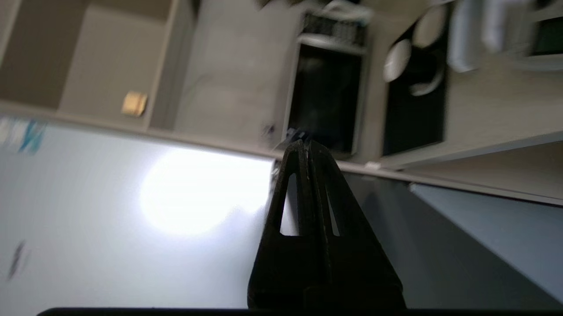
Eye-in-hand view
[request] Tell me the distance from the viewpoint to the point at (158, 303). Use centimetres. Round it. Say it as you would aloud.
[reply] Sixty-three centimetres.
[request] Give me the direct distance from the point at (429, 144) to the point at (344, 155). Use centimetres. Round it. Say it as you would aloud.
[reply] Thirty-eight centimetres.
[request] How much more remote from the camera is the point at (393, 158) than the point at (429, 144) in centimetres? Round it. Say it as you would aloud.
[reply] Sixteen centimetres.
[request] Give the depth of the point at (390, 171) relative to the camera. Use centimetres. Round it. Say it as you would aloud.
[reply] Eighty-five centimetres.
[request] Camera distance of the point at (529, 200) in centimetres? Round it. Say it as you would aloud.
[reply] Ninety-seven centimetres.
